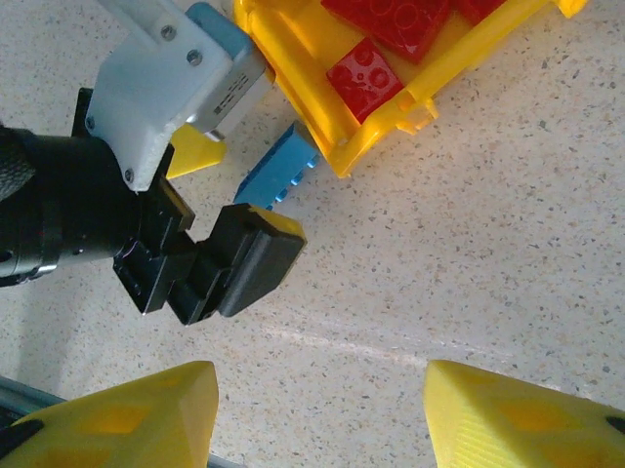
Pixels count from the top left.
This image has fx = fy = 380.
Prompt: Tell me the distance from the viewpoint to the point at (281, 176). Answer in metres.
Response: 0.241

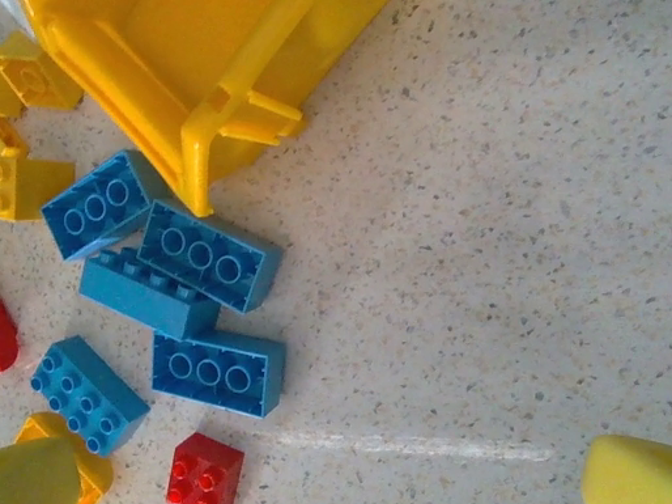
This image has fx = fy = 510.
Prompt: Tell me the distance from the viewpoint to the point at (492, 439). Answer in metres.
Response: 0.230

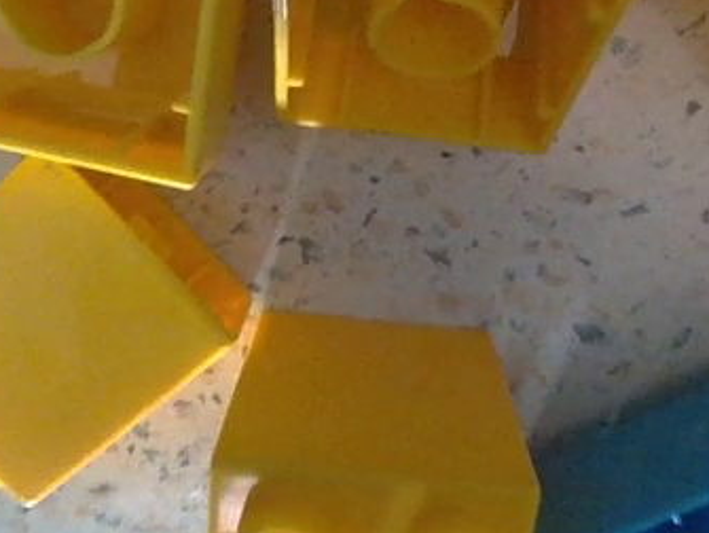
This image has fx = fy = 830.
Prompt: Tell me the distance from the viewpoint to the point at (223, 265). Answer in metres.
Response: 0.109

